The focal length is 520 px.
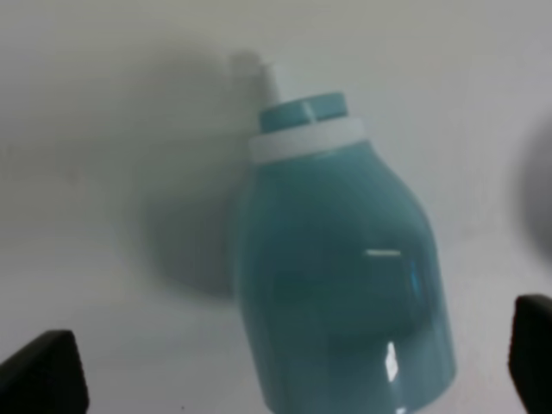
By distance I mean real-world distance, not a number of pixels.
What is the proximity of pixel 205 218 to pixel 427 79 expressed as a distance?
105 millimetres

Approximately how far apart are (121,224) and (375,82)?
116 mm

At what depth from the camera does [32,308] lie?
7.98 inches

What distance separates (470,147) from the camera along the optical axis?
21.6 cm

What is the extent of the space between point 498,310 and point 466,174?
0.06m

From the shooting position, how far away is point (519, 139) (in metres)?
0.22

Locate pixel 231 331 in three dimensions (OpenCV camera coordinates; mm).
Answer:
(-17, 51, 210)

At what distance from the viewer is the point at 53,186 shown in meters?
0.20

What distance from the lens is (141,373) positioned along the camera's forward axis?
0.679ft

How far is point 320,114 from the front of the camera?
8.30 inches

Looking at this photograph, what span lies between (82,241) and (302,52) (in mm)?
114

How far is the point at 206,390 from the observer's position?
209 millimetres

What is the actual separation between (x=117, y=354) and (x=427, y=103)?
158mm

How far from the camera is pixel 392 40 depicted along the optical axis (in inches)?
8.34

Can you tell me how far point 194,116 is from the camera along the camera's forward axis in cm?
20.6

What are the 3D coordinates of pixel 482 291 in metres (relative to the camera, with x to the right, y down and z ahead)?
(0.086, 0.036, 0.218)

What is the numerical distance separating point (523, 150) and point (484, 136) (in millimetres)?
18

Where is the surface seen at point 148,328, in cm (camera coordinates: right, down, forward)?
(-5.0, 4.9, 20.7)
